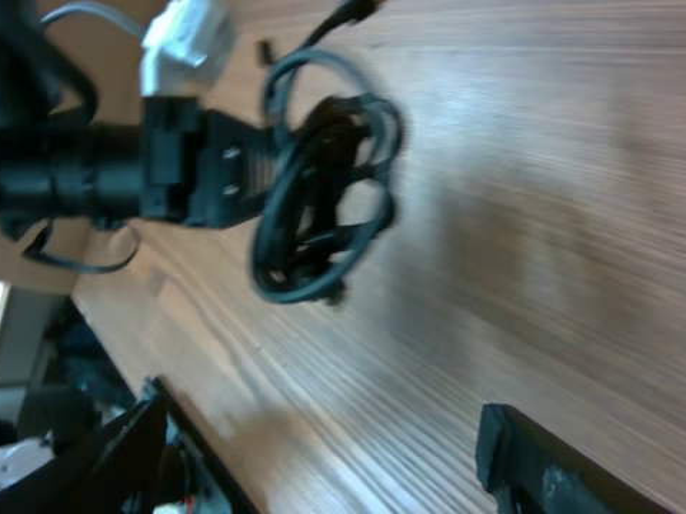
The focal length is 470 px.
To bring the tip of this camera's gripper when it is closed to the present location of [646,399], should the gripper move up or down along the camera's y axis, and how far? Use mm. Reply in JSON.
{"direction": "down", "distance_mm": 43}

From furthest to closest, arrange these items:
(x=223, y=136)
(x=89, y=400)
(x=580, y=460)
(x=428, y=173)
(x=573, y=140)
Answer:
(x=89, y=400), (x=428, y=173), (x=573, y=140), (x=223, y=136), (x=580, y=460)

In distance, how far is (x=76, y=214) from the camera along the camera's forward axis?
26.1cm

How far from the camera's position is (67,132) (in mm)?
250

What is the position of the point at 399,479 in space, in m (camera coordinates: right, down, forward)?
(0.043, 0.168, 0.351)

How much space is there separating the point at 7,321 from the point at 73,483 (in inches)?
97.70

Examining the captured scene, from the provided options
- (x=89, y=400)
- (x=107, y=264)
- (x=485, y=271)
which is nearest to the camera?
(x=485, y=271)

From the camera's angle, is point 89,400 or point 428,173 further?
point 89,400

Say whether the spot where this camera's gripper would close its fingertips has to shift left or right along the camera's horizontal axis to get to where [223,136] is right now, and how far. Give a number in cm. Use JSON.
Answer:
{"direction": "left", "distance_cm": 6.3}

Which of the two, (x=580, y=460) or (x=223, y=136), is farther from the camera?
(x=223, y=136)

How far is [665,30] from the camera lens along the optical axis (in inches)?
10.74

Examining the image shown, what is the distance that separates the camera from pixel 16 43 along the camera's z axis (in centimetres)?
22.2

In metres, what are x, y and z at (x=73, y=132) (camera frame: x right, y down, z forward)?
(-0.149, -0.069, 0.251)

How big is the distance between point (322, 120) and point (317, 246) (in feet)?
0.203

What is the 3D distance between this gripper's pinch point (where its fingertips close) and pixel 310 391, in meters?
0.341

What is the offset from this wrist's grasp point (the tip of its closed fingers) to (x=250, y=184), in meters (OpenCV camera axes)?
(-0.049, -0.075, 0.165)

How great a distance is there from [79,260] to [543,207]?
852 millimetres

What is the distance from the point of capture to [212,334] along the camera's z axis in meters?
0.543

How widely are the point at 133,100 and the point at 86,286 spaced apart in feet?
1.155

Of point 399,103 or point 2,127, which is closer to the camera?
point 2,127

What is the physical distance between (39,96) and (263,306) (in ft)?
0.962

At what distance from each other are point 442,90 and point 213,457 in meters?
0.442

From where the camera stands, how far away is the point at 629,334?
0.264m

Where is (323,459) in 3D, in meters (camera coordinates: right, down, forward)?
(-0.017, 0.176, 0.404)

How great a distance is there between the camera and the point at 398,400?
36.1cm

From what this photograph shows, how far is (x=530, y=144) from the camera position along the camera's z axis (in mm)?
317

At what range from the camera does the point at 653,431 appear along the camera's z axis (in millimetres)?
251
